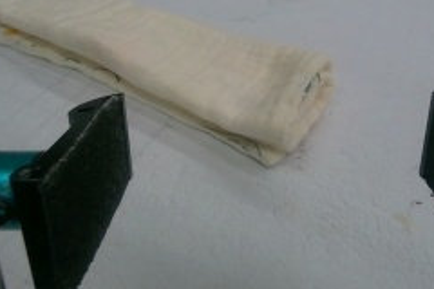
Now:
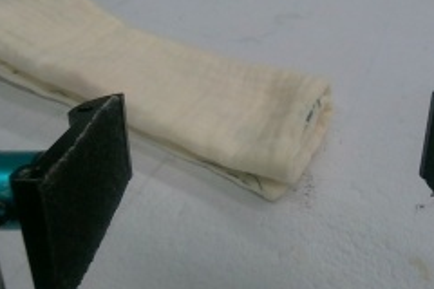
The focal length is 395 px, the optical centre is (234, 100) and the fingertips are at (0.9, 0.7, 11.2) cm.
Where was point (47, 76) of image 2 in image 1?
[64, 40]
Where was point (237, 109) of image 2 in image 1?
[241, 79]
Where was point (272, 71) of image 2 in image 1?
[276, 47]
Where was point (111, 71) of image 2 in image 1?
[124, 38]
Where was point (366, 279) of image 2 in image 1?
[353, 231]
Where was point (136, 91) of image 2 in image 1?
[146, 56]
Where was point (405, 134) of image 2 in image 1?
[391, 107]
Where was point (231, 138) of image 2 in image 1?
[232, 104]
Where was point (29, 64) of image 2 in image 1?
[49, 29]
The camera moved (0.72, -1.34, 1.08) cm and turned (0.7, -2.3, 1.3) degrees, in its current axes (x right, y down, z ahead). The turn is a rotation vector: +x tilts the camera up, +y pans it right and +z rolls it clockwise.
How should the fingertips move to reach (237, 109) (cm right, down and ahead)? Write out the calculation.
Same point in image 1: (241, 79)
Lens distortion: small
Corrected for the turn = (241, 79) rotated by (-0.7, 2.3, -1.3) degrees = (256, 83)
Shift in y = 83 - 109 = -26 px
Pixels from centre = 83 - 100 = -17 px
Depth = (focal length × move down - pixels from centre × move ahead) / shift = (395 × (-1.34) - (-17) × 1.08) / (-26) = (-529.3 - (-18.36)) / (-26) = -510.94 / (-26) = 19.7 cm
Right of the camera = (x - centre x) × depth / focal length = (237 - 234) × 19.7 / 395 = 0.1 cm
Down from the camera = (y - centre y) × depth / focal length = (109 - 100) × 19.7 / 395 = 0.4 cm
Offset = (right, down, depth) - fingertips = (0.1, 0.4, 19.7) - (0.9, 0.7, 11.2) = (-0.8, -0.3, 8.5) cm
Between the fingers? no
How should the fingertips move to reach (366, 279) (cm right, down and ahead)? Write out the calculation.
Same point in image 1: (353, 231)
Lens distortion: small
Corrected for the turn = (353, 231) rotated by (-0.7, 2.3, -1.3) degrees = (374, 235)
Shift in y = 235 - 279 = -44 px
Pixels from centre = 235 - 100 = 135 px
Depth = (focal length × move down - pixels from centre × move ahead) / shift = (395 × (-1.34) - 135 × 1.08) / (-44) = (-529.3 - 145.8) / (-44) = -675.1 / (-44) = 15.3 cm
Right of the camera = (x - centre x) × depth / focal length = (366 - 234) × 15.3 / 395 = 5.1 cm
Down from the camera = (y - centre y) × depth / focal length = (279 - 100) × 15.3 / 395 = 6.9 cm
Offset = (right, down, depth) - fingertips = (5.1, 6.9, 15.3) - (0.9, 0.7, 11.2) = (4.2, 6.2, 4.1) cm
Between the fingers? no
